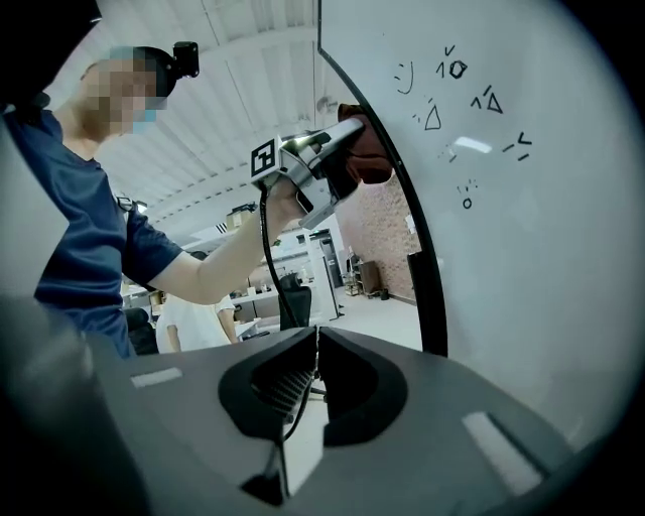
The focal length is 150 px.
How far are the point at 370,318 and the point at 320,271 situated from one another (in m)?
1.393

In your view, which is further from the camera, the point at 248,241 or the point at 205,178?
the point at 205,178

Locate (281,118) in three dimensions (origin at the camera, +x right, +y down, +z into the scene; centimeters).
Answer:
(-40.2, -157.2, 138.4)

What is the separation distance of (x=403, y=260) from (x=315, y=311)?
2074 millimetres

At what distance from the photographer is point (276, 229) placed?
26.2 centimetres

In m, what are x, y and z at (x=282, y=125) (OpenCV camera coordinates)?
(-0.410, -1.564, 1.491)

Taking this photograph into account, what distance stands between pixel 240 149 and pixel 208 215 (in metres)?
1.498

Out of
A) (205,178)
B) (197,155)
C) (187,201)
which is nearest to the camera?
(197,155)

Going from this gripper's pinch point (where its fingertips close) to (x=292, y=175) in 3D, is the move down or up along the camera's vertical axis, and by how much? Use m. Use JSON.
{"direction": "up", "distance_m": 0.169}

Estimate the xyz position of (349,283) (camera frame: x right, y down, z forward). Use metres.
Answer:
(1.175, 1.023, 5.457)

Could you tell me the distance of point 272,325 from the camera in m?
1.753

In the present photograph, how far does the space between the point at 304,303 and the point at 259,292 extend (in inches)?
32.86

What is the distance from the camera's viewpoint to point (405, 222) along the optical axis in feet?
7.905

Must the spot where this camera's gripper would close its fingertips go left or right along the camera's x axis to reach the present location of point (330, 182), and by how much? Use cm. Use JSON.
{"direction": "right", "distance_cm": 2.7}

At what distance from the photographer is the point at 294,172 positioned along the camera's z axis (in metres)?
0.204

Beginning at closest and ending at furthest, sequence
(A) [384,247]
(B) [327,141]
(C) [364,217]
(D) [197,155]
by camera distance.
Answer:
(B) [327,141]
(D) [197,155]
(A) [384,247]
(C) [364,217]

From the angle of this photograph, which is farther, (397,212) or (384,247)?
(384,247)

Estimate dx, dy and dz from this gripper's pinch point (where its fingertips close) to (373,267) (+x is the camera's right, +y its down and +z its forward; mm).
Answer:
(1578, 279, 4000)

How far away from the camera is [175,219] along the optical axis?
2.491m

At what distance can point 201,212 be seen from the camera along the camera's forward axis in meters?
2.519

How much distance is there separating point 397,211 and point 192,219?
3.940 metres

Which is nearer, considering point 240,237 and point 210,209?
point 240,237

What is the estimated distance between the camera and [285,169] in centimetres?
20.4

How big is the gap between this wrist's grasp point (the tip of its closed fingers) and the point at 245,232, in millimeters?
221

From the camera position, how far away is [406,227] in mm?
2427

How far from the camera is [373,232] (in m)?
3.763

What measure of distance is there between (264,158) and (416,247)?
2.705m
